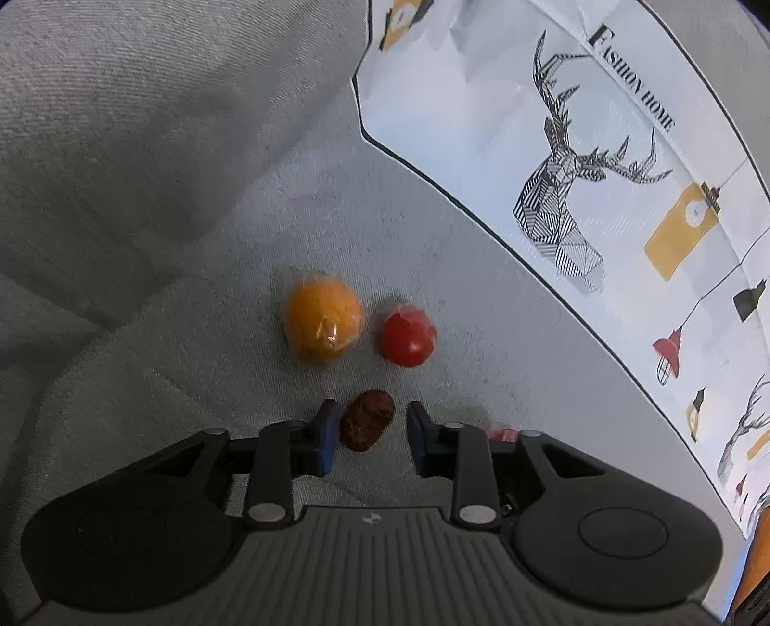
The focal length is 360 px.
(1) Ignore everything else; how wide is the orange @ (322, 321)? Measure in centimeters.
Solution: 3.8 cm, roughly.
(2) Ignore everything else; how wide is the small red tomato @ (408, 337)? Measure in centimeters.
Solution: 3.1 cm, roughly.
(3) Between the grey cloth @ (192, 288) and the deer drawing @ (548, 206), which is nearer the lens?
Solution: The grey cloth is closest.
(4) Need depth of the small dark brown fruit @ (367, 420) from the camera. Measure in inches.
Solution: The camera is 6.6 in from the small dark brown fruit @ (367, 420).
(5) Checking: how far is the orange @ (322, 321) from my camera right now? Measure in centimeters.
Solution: 15.5 cm or so.
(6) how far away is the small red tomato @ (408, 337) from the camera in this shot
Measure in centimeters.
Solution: Roughly 18.1 cm from the viewpoint.
